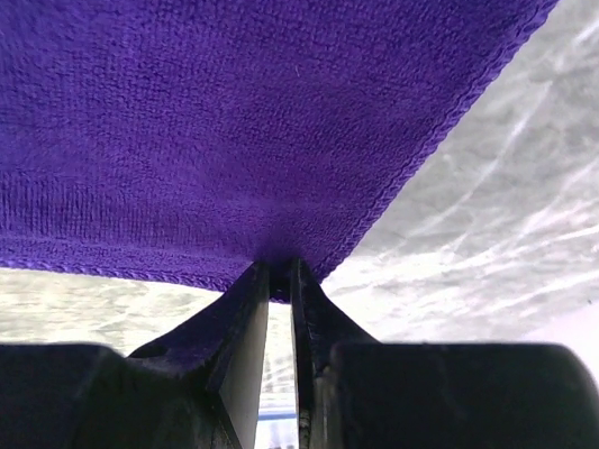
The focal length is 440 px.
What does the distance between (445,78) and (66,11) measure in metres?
0.07

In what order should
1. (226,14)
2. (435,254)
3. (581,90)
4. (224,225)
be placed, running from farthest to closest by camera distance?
(435,254)
(224,225)
(581,90)
(226,14)

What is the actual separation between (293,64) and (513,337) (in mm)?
259

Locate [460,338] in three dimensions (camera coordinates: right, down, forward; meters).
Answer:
(0.095, 0.068, 0.264)

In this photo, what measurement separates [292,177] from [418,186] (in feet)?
0.12

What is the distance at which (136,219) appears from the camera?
118 millimetres

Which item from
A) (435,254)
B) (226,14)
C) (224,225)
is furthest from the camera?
(435,254)

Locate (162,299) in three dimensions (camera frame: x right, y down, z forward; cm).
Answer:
(-5.0, 2.7, 16.2)

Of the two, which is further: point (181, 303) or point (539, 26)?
point (181, 303)

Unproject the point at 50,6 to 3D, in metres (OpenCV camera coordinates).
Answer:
(-0.042, -0.037, 0.072)

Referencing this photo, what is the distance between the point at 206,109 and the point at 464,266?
0.414 ft

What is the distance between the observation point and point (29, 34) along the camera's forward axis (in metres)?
0.08

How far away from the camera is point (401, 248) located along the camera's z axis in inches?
6.10

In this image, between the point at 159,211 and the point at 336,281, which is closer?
the point at 159,211

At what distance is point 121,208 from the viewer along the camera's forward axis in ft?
0.38

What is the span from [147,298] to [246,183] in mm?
75

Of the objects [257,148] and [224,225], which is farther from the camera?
[224,225]

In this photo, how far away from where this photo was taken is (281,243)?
0.429 feet

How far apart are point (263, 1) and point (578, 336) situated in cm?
28.5

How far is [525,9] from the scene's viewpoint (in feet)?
0.26

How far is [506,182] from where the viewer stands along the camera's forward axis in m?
0.13

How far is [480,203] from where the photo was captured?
137 mm

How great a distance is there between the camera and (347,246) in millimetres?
135
